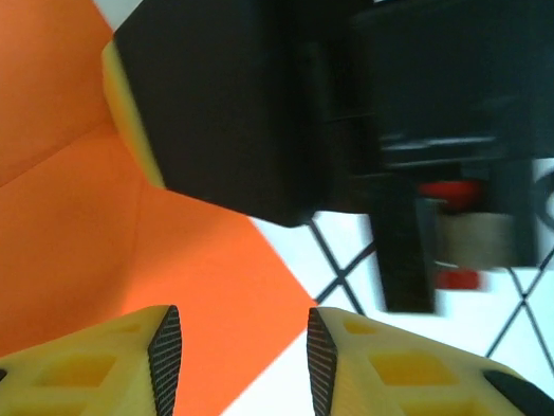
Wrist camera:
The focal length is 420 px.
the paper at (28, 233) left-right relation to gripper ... left
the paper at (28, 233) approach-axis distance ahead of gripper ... 28 millimetres
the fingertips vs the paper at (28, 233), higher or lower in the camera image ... lower
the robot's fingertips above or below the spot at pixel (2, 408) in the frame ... above
